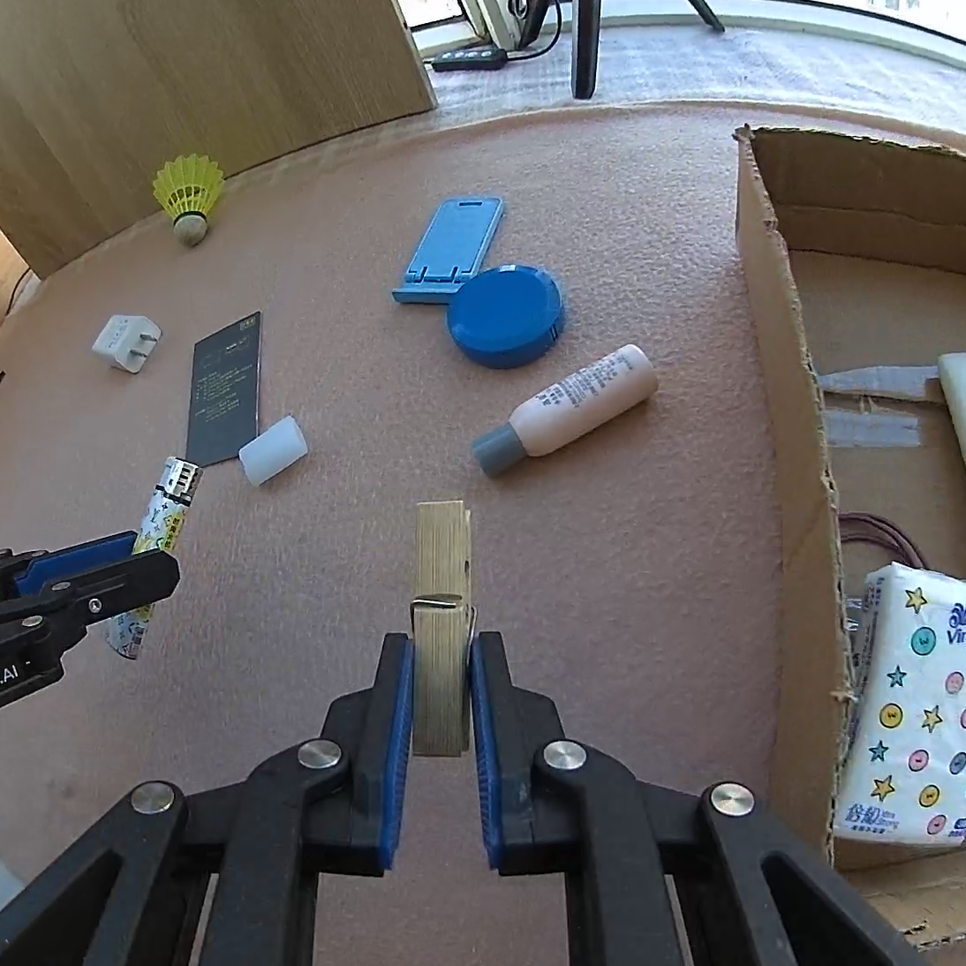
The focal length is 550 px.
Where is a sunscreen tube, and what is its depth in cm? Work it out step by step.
Position in the image: (622, 380)
Edges: (549, 387), (578, 437)
Apparent size = √((578 - 549)² + (437 - 387)²) = 58 px
Physical size ≈ 2.0 cm
Depth = focal length × physical size / apparent size = 550 × 2.0 / 58 = 19.0 cm
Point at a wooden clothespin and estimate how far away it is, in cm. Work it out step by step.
Position in the image: (445, 615)
Edges: (443, 501), (443, 755)
Apparent size = 755 - 501 = 254 px
Physical size ≈ 5.8 cm
Depth = focal length × physical size / apparent size = 550 × 5.8 / 254 = 12.6 cm
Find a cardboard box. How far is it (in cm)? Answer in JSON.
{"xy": [867, 216], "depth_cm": 15.2}
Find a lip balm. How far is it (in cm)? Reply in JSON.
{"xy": [170, 499], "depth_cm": 17.3}
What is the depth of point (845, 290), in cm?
16.8
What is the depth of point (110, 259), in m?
0.432
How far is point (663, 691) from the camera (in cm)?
15.3
